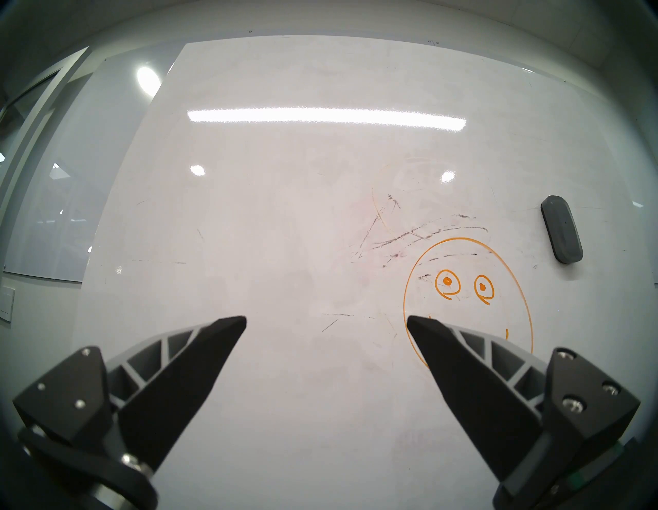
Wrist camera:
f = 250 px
**Report the depth value at point (550, 280). I need it in centimeters. Roughly is fine.**
36 cm

**Report the depth value at point (258, 208). I need it in centimeters. Roughly is fine.**
39 cm

**Report the depth value at point (262, 495). I need it in centimeters. Roughly is fine.**
26 cm

**Report the depth value at point (294, 27). I need it in centimeters. Roughly is fine.**
60 cm

**Report the depth value at point (124, 141). I need it in centimeters. Roughly is fine.**
45 cm

